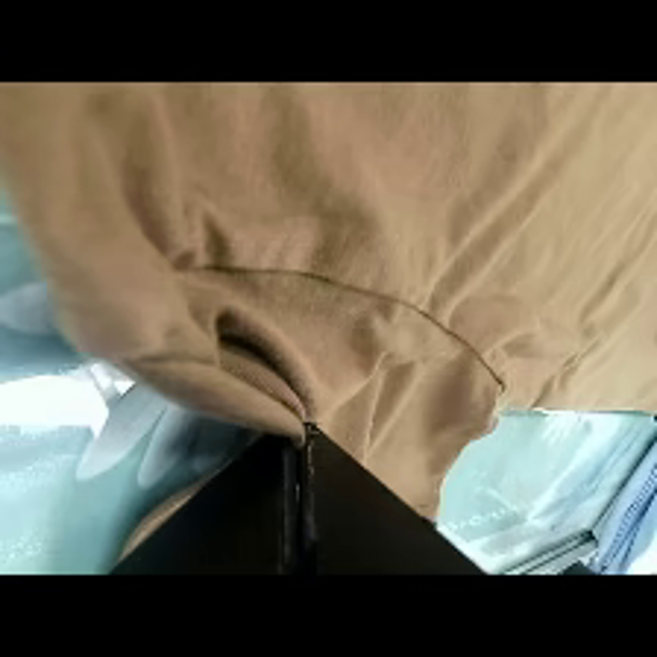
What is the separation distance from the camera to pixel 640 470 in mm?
670
